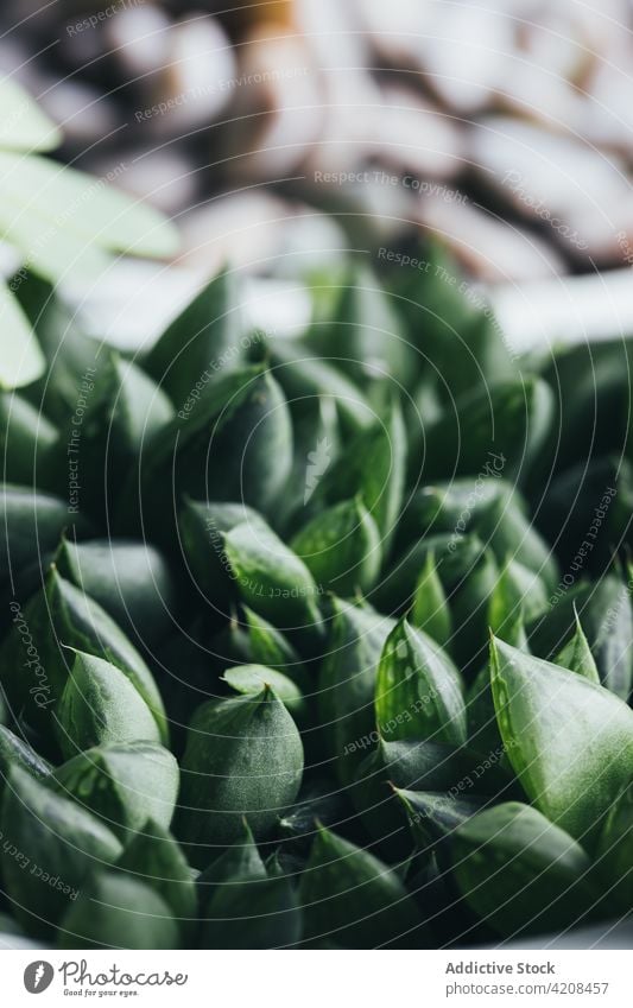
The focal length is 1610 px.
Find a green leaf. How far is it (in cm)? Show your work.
Location: (350, 684)
Opposite edges: (341, 781), (358, 606)
Size in the image = √((358 − 341)² + (781 − 606)²) = 176 px
Actual size ≈ 2.3 cm
Distance = focal length × actual size ÷ size in the image = 1610 × 2.3 ÷ 176 = 21.0 cm
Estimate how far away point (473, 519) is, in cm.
24.3
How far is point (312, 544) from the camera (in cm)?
22.9
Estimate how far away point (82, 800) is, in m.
0.190
